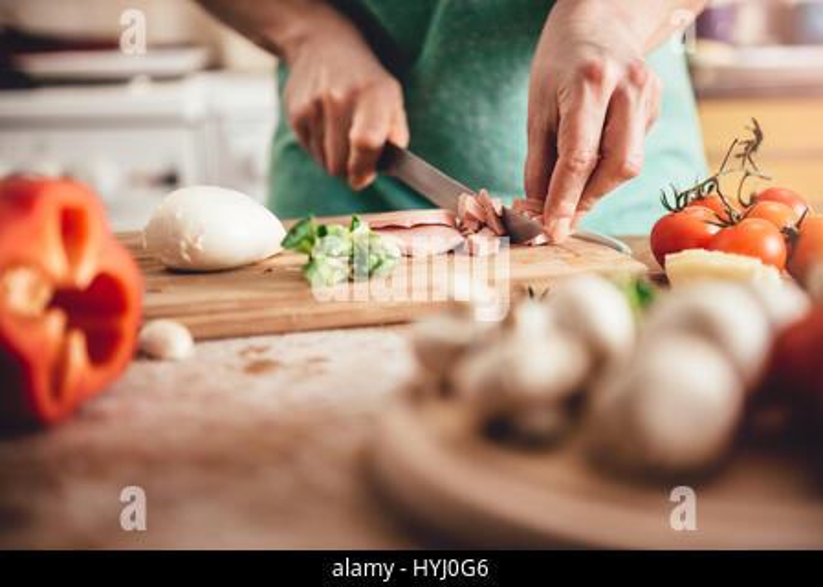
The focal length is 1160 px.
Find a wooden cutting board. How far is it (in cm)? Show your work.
Position in the image: (351, 305)
Edges: (145, 305), (644, 265)
Size in the image = sqrt((644 - 145)**2 + (305 - 265)**2) = 501 px
Real size ~ 27.9 cm
Distance from the camera = focal length * real size / size in the image = 1160 * 27.9 / 501 = 64.6 cm
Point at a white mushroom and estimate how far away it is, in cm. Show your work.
Position in the image: (668, 408)
Edges: (591, 446), (735, 375)
Size in the image = sqrt((735 - 591)**2 + (446 - 375)**2) = 161 px
Real size ~ 5.7 cm
Distance from the camera = focal length * real size / size in the image = 1160 * 5.7 / 161 = 41.1 cm
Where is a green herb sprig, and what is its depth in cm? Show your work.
Position in the image: (341, 252)
Edges: (283, 243), (396, 259)
Size in the image = sqrt((396 - 283)**2 + (259 - 243)**2) = 114 px
Real size ~ 6.6 cm
Distance from the camera = focal length * real size / size in the image = 1160 * 6.6 / 114 = 67.2 cm
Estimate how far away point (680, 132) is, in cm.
92.0
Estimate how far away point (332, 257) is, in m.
0.66
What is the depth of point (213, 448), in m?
0.48
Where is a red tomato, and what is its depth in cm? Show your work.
Position in the image: (752, 241)
Edges: (715, 235), (787, 250)
Size in the image = sqrt((787 - 715)**2 + (250 - 235)**2) = 74 px
Real size ~ 4.2 cm
Distance from the camera = focal length * real size / size in the image = 1160 * 4.2 / 74 = 65.8 cm
